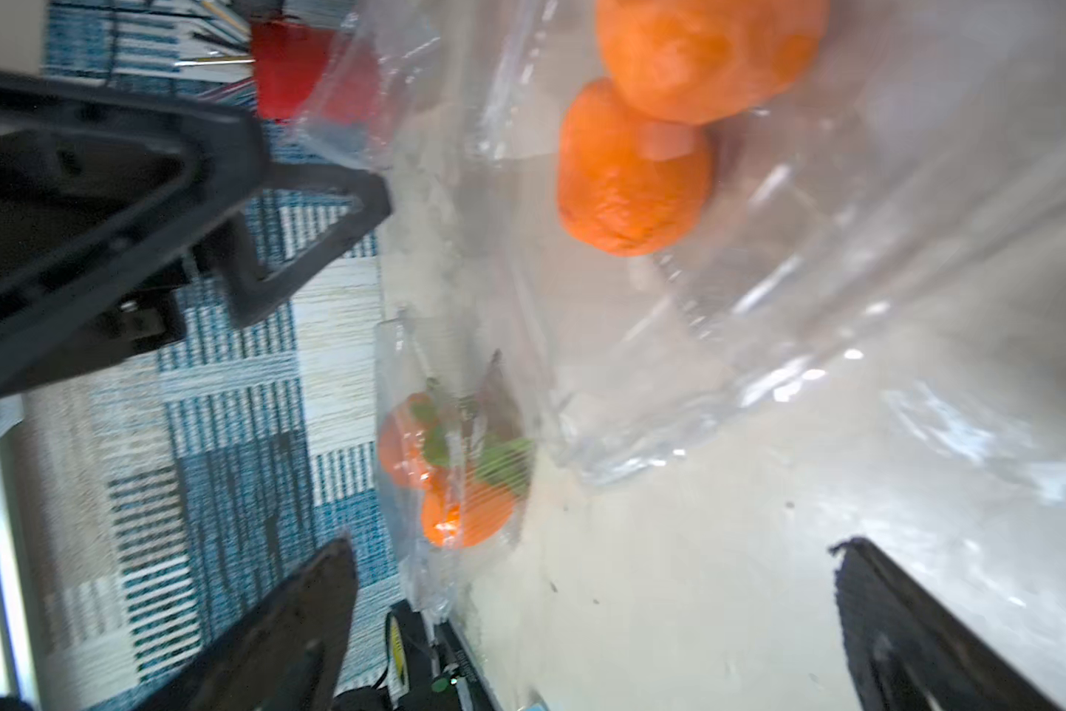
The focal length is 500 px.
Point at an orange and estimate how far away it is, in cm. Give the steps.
Position in the image: (632, 164)
Endpoints: (560, 142), (699, 216)
Apparent size = sqrt((699 - 560)^2 + (216 - 142)^2) = 157 px
Actual size ≈ 5.3 cm
Depth = focal length * actual size / apparent size = 500 * 5.3 / 157 = 16.9 cm
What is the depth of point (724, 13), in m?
0.124
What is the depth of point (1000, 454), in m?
0.120
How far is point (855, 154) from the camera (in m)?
0.137
